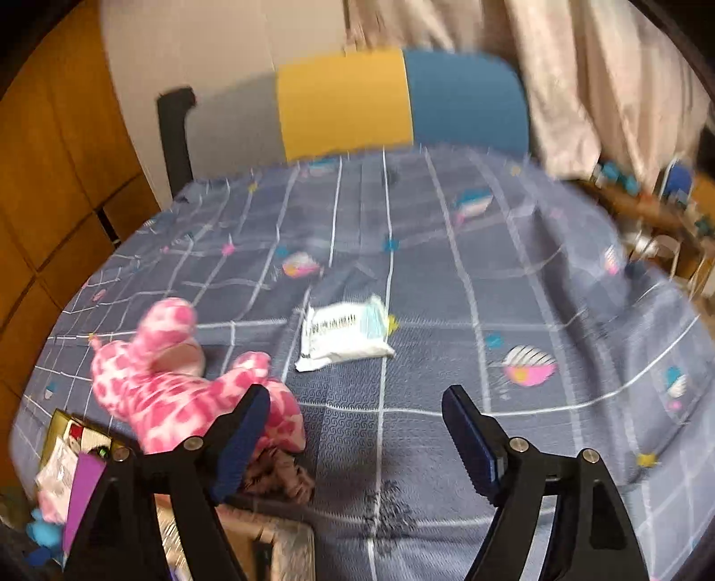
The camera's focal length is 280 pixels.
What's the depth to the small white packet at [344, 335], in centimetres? Roughly 28.2 cm.
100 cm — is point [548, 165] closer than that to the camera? Yes.
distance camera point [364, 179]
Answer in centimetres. About 55.8 cm from the camera.
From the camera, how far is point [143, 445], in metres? The depth is 0.139 m.
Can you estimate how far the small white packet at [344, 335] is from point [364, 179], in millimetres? About 423 mm, straight-line.
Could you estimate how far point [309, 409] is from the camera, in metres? I'd say 0.255 m.
